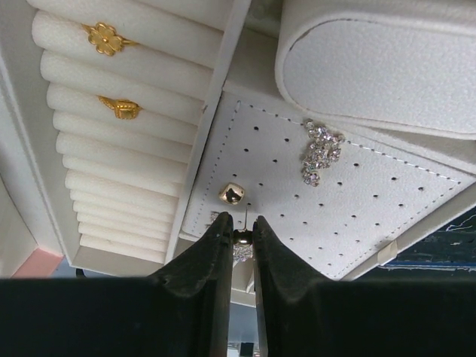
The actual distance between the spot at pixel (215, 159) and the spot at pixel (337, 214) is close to 60 millimeters.
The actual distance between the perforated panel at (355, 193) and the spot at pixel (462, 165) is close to 39 millimeters.
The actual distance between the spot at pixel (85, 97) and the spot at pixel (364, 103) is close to 100 millimeters.
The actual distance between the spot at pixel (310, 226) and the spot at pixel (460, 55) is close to 98 millimeters.
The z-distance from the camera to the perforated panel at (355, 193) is 133 millimeters.
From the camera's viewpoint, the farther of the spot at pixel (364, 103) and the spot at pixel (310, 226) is the spot at pixel (310, 226).
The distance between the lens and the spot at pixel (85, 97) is 125 millimeters.
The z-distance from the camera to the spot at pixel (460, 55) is 75 millimeters.
